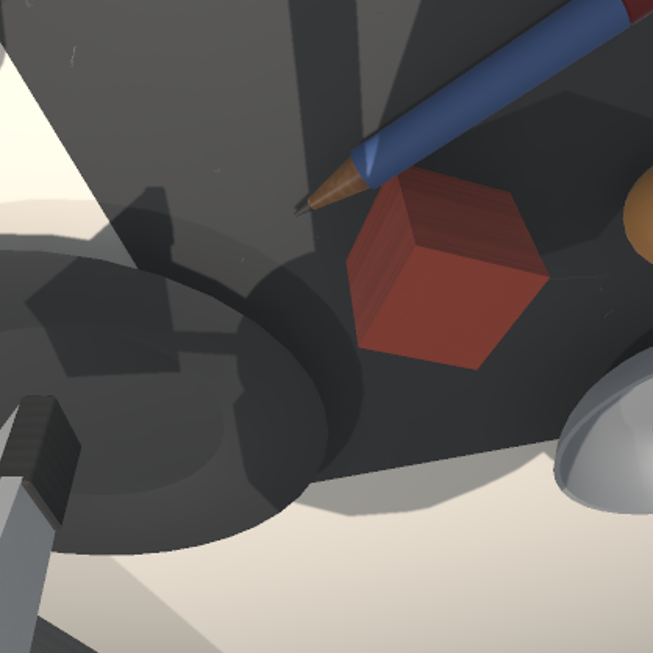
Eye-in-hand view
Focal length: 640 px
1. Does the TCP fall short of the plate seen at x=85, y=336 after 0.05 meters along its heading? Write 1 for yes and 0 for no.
1
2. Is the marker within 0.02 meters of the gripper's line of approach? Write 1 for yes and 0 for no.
0
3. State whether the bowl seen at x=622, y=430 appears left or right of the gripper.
Right!
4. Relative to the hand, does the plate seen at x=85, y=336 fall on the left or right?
The answer is left.
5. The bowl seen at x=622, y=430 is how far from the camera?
Somewhere near 0.340 meters.
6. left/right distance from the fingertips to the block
0.033 meters to the right.
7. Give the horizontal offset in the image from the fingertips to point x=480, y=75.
0.044 meters to the right to line up with point x=480, y=75.
